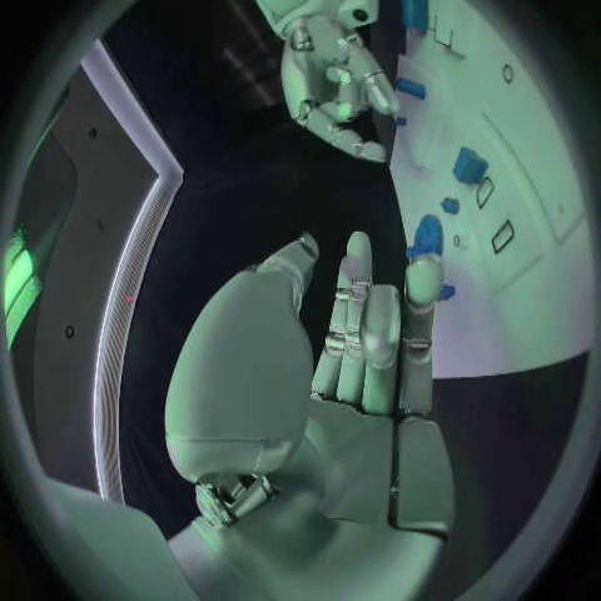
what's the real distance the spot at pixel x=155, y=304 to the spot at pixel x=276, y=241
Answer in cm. roughly 76.4 cm
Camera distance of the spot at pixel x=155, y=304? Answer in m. The spot at pixel x=155, y=304 sits about 0.754 m away.
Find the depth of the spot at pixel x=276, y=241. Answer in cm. It's roughly 69.2 cm from the lens.
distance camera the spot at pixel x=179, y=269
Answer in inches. Approximately 30.5 in.
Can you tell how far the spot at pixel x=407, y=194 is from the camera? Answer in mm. 251 mm or so.
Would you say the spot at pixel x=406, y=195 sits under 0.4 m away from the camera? Yes.
